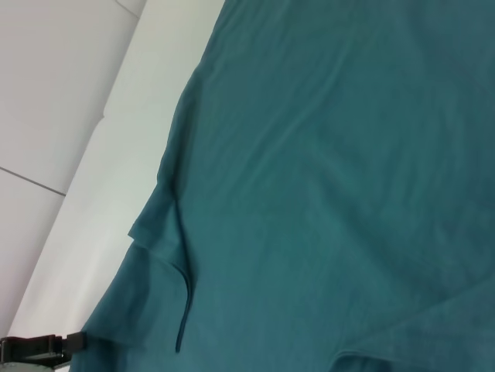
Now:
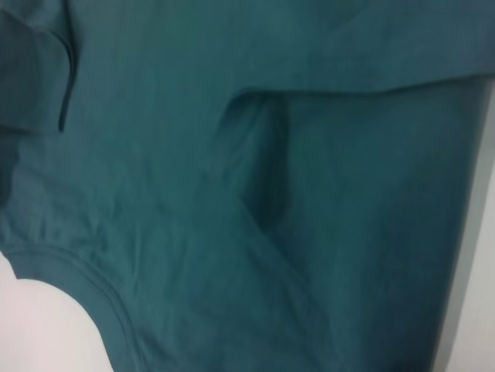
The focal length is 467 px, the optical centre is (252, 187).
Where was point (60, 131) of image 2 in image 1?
[177, 352]
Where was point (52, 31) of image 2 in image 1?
[173, 264]
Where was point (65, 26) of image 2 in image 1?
[183, 258]
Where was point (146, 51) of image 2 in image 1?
[255, 292]
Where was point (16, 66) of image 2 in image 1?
[139, 287]
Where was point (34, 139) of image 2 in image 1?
[151, 358]
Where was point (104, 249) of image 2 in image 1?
out of view
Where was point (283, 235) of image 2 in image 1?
out of view
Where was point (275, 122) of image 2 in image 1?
out of view
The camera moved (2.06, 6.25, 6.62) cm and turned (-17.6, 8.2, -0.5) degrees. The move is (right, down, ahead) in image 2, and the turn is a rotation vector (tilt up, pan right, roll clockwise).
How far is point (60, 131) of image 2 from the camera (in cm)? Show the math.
Match in image 1: (177, 352)
Lens distortion: small
Corrected for the turn = (177, 352) rotated by (17.6, -8.2, 0.5) degrees = (112, 204)
Shift in y = 204 - 131 = 73 px
Pixels from centre = 204 - 187 = 17 px
Depth = (focal length · move down - pixels from centre · move ahead) / shift = (467 · 6.25 - 17 · 6.62) / 73 = (2918.75 - 112.54) / 73 = 2806.21 / 73 = 38.4 cm
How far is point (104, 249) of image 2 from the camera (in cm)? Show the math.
Match in image 1: out of view, so can't triangulate
Estimated depth ≈ 32.8 cm
